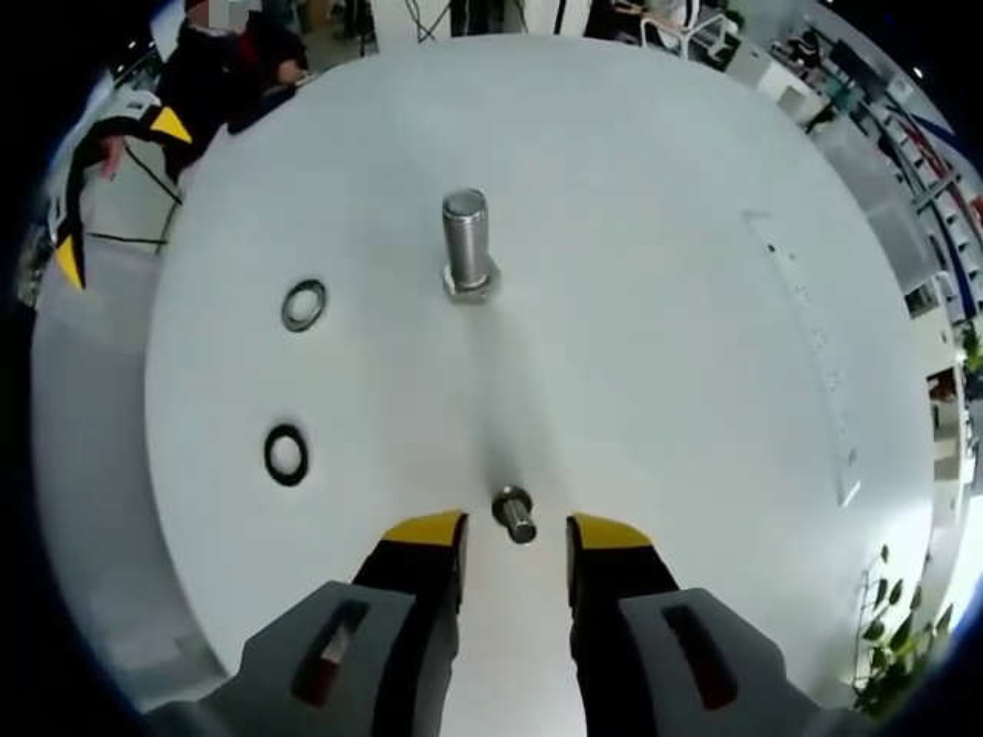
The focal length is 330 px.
Would a ruler show the large bolt as wider than 0.3in? Return a boolean. true
What's the z-distance of the washers from the camera? 6.0in
